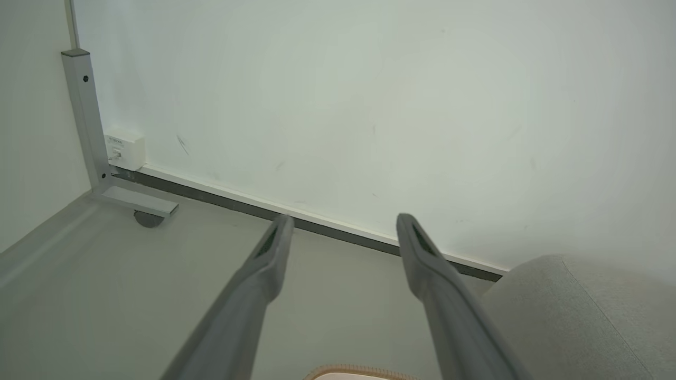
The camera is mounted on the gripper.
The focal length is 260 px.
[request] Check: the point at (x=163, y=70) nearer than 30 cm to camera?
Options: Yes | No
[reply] No
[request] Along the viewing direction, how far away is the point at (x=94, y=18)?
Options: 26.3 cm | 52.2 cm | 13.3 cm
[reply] 52.2 cm
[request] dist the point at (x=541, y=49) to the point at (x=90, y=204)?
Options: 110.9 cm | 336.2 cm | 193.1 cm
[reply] 110.9 cm
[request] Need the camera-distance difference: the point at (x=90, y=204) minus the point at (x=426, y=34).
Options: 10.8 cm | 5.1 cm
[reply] 10.8 cm
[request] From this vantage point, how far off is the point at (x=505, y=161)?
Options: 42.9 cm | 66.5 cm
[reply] 66.5 cm
